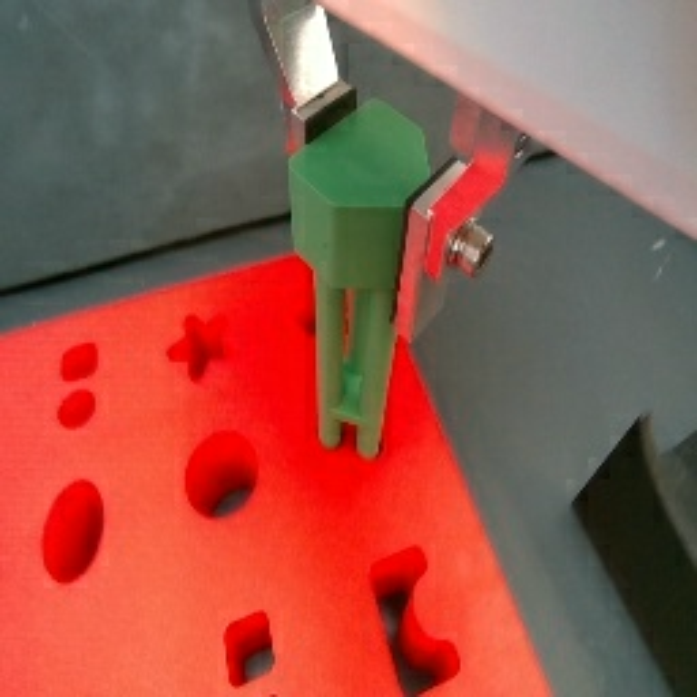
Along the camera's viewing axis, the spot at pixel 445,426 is 0.280 m out.
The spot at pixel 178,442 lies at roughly 0.215 m from the camera.
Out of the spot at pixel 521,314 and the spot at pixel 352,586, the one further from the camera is the spot at pixel 521,314.
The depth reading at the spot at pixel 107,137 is 0.335 m.
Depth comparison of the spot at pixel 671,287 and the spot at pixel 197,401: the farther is the spot at pixel 671,287.
